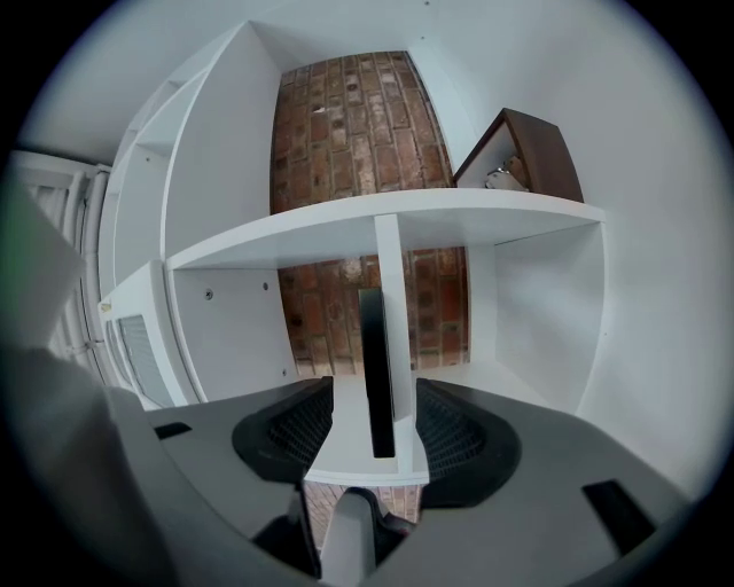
- closest between the point at (343, 400) and the point at (345, 422): The point at (345, 422).
- closest between the point at (282, 173) and the point at (235, 311): The point at (235, 311).
- closest between the point at (478, 338) and the point at (445, 290): The point at (478, 338).
- the point at (439, 307) depth estimate: 415 mm.
- d(the point at (439, 307), the point at (478, 338)): 120 mm.
